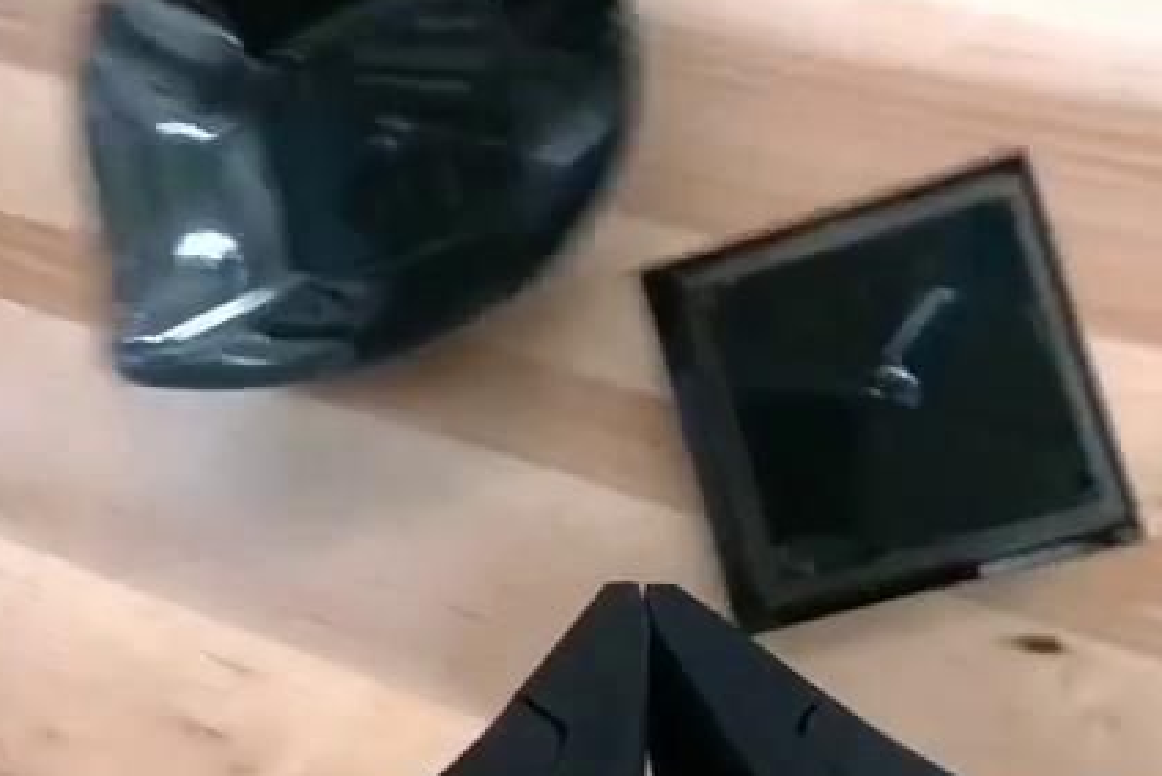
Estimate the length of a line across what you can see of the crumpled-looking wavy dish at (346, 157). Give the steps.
Real size ≈ 8.2 cm
Opposite edges: (94, 179), (609, 179)
Apparent size = 609 − 94 = 515 px
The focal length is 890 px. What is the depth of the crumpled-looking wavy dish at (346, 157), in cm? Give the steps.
Distance from the camera = focal length × real size ÷ apparent size = 890 × 8.2 ÷ 515 = 14.2 cm
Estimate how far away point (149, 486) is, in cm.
16.4
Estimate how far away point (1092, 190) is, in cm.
13.4
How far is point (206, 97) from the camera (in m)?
0.138
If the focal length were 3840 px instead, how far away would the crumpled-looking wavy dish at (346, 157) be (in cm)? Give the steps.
Distance from the camera = focal length × real size ÷ apparent size = 3840 × 8.2 ÷ 515 = 61.1 cm
